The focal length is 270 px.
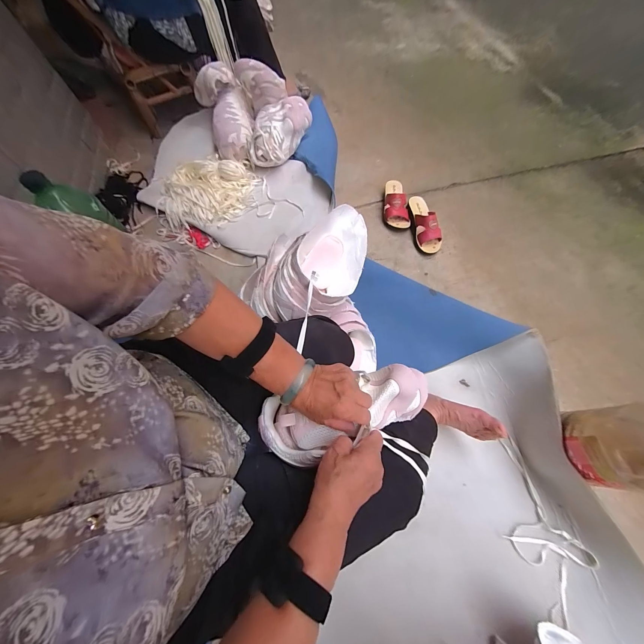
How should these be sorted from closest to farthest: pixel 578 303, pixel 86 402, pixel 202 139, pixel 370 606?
1. pixel 86 402
2. pixel 370 606
3. pixel 578 303
4. pixel 202 139

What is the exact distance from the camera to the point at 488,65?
135.1 centimetres

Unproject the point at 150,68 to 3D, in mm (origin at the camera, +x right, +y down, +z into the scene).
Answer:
(-634, -937, 1005)

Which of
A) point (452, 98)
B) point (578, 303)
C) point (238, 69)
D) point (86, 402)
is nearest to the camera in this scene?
point (86, 402)

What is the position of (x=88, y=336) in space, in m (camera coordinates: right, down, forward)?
(-0.155, 0.009, 0.180)

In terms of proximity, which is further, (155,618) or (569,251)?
(569,251)

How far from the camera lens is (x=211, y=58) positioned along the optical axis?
103.9cm

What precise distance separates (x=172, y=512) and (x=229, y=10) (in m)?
1.500

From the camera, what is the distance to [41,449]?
146mm

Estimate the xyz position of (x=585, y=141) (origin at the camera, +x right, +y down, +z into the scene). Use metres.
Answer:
(1.086, -0.743, 1.119)

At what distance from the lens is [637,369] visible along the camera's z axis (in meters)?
0.744

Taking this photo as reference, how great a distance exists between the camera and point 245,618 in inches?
8.64

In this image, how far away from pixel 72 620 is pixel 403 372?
359 millimetres

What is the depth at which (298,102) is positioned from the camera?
40.88 inches

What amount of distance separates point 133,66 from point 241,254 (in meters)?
0.836

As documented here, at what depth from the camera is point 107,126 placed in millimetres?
1241

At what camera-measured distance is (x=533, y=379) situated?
2.238 ft

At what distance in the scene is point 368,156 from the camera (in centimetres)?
113.0

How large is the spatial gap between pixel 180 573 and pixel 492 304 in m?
0.934

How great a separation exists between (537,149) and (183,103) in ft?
4.815

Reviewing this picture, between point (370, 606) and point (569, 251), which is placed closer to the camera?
point (370, 606)

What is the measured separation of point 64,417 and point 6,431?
26 millimetres

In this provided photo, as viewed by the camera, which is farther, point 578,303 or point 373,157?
point 373,157
